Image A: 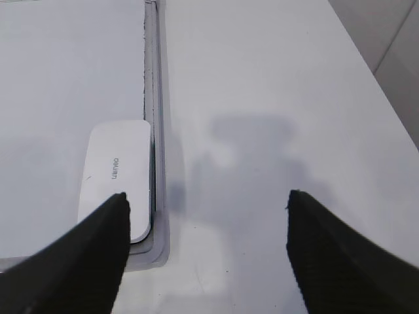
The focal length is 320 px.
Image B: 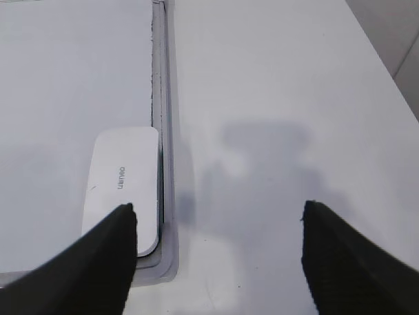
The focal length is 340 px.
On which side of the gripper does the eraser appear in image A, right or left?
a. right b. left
b. left

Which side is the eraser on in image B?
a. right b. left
b. left

